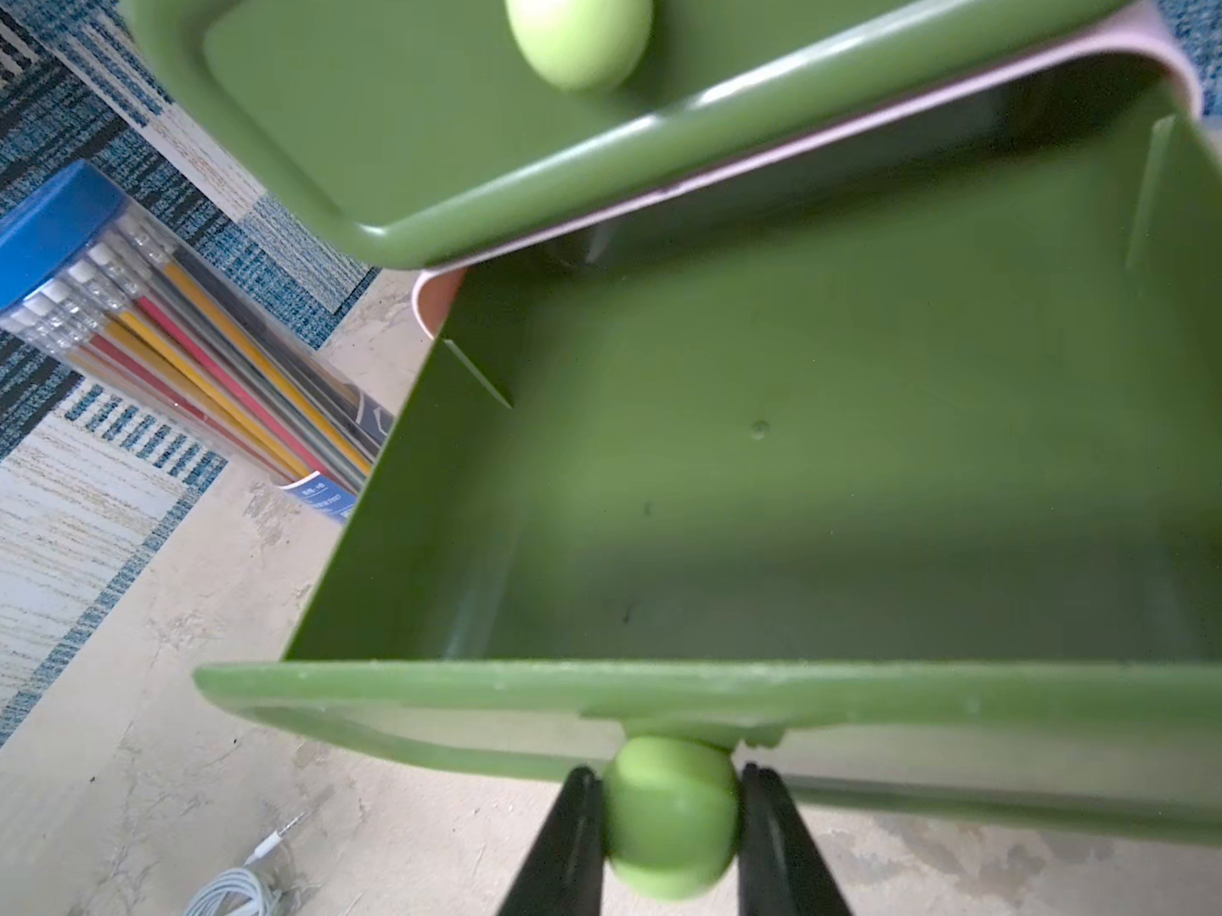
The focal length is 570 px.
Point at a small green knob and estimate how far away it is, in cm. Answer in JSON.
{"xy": [577, 19], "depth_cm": 9.3}
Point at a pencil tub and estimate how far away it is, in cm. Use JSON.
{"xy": [80, 273], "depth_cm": 21.6}
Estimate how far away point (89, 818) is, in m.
0.349
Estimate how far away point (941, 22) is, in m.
0.098
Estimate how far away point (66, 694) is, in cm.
43.3
